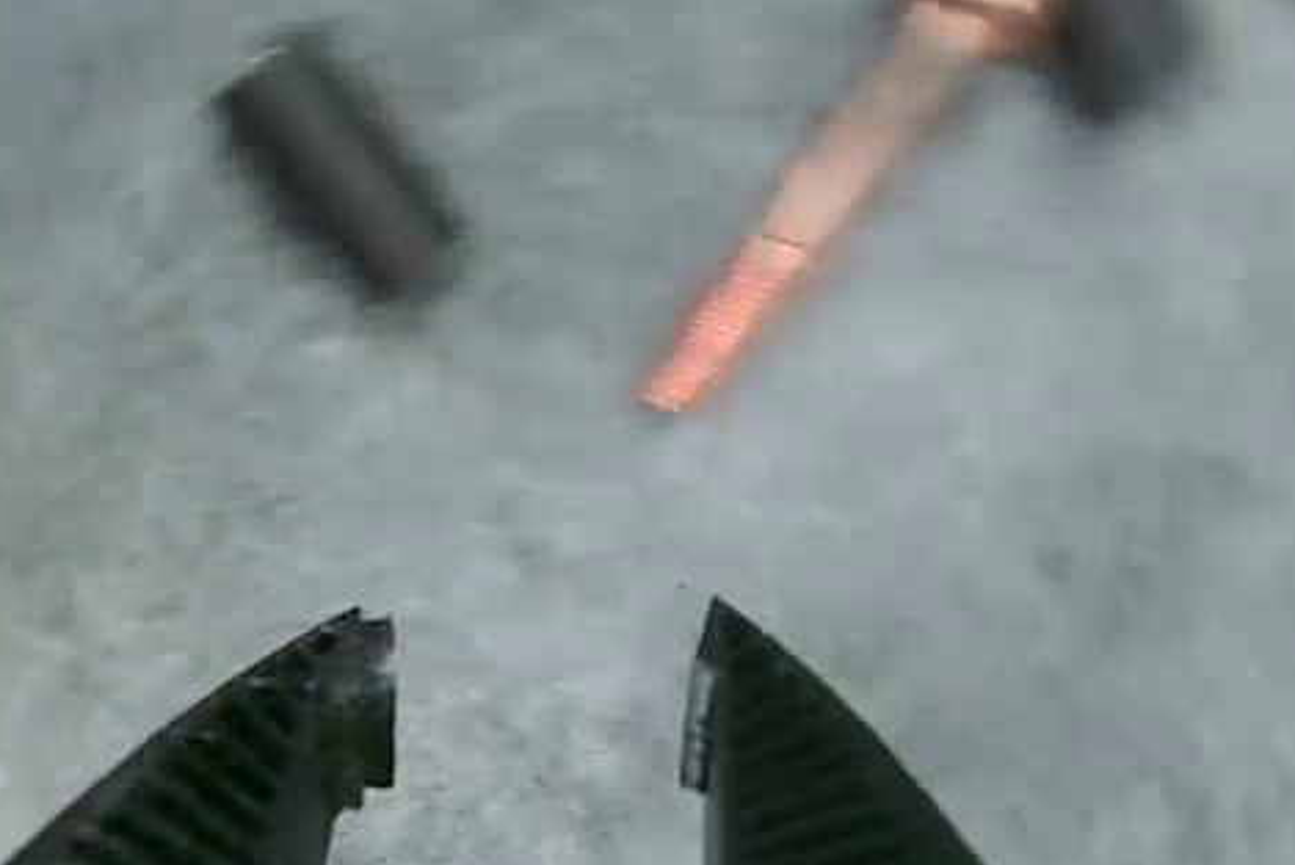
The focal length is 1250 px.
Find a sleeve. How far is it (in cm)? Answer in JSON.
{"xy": [338, 167], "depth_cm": 16.8}
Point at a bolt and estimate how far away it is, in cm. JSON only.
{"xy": [829, 169], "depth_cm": 17.3}
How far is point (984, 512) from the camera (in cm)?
19.3
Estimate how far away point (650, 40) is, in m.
0.17
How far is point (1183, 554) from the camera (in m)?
0.20
